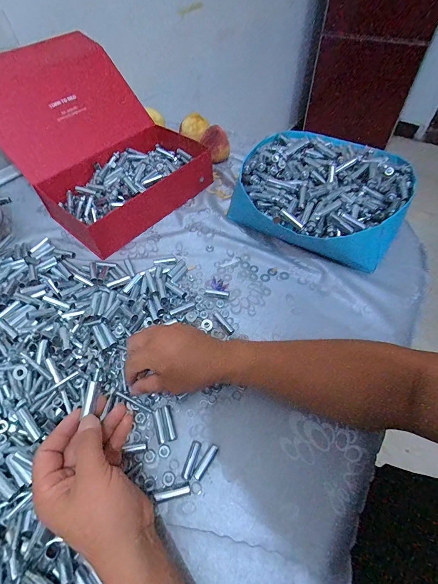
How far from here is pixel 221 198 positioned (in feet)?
2.023

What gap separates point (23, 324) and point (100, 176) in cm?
32.0

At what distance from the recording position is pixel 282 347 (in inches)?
13.63

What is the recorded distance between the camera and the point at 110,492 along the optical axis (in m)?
0.239

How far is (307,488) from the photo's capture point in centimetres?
32.4

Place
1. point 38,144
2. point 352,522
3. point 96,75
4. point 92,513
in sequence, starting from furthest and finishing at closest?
point 96,75
point 38,144
point 352,522
point 92,513

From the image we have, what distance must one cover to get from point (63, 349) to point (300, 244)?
402 millimetres

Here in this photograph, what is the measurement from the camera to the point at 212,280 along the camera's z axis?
0.488 meters

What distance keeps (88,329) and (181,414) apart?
0.574ft

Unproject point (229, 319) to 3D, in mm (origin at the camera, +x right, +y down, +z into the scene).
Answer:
(17, 41, 446)

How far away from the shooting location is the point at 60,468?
0.269 m

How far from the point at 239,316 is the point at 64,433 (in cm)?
26.6

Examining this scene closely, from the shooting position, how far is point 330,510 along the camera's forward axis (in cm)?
31.3

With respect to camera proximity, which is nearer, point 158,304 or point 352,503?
point 352,503

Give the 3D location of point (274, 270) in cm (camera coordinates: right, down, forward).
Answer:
(9.5, -3.7, 50.1)

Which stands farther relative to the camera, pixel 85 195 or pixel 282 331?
pixel 85 195

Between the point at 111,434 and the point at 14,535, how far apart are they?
12.7cm

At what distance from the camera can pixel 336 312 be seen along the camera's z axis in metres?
0.451

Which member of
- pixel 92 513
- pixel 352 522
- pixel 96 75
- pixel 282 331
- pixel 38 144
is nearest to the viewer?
pixel 92 513

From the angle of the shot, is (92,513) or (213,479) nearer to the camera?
(92,513)

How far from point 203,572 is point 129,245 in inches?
18.39

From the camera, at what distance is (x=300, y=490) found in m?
0.323

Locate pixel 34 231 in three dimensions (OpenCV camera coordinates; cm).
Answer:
(-35.9, -11.9, 56.5)
